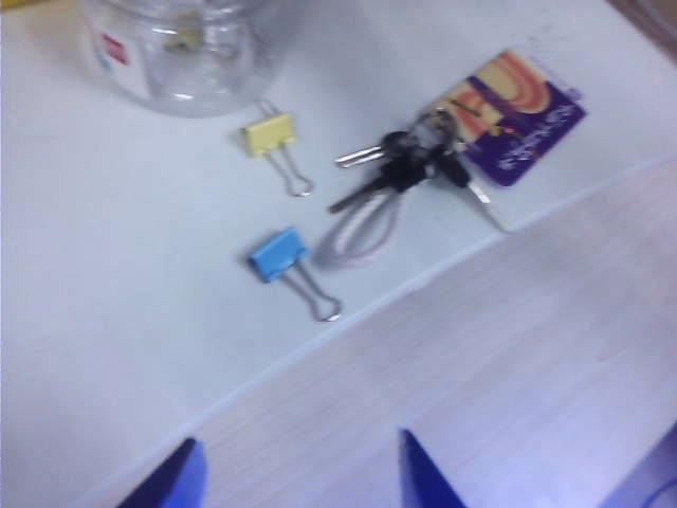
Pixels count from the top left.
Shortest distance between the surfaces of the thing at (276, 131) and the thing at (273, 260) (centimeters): 2.9
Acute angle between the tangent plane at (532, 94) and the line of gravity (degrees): 89
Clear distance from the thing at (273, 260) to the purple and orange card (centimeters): 11.4
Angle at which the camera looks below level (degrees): 63
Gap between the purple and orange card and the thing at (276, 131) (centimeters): 9.0
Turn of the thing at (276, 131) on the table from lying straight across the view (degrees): 65
